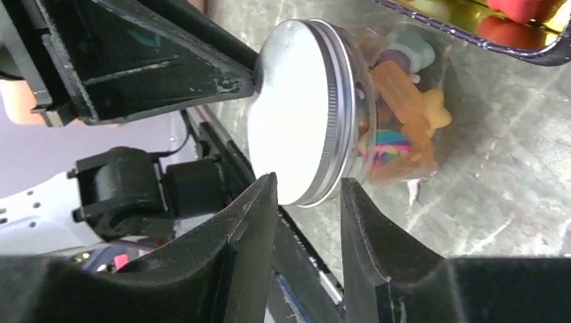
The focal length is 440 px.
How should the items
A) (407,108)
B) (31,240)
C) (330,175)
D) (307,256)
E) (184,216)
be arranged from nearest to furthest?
(330,175)
(407,108)
(307,256)
(31,240)
(184,216)

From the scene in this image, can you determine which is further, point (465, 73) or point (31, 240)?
point (31, 240)

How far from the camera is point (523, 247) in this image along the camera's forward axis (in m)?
0.17

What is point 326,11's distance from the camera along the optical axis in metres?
0.28

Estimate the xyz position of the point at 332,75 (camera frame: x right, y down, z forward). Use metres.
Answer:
(0.018, -0.032, 0.158)

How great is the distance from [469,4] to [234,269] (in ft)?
0.45

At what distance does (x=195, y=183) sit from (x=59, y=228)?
129 millimetres

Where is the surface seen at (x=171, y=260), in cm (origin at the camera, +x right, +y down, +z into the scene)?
(-2.0, 1.7, 8.0)

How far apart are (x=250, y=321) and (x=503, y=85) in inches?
5.24

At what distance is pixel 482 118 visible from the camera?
179mm

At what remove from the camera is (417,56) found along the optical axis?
19.3 centimetres

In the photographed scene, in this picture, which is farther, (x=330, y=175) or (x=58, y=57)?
(x=58, y=57)

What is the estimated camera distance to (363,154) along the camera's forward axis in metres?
0.17

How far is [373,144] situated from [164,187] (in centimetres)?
34.4

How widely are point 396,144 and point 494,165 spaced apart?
4.2 cm

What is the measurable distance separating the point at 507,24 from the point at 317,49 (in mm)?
67

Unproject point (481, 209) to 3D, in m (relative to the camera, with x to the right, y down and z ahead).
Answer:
(0.087, 0.021, 0.189)

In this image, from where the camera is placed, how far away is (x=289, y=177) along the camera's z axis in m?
0.19

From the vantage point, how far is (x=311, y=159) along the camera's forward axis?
0.17m

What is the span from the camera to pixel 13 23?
0.20 m

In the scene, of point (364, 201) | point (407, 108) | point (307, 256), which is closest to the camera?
point (364, 201)

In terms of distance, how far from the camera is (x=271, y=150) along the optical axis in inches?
8.04

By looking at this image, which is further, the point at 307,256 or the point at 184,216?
the point at 184,216
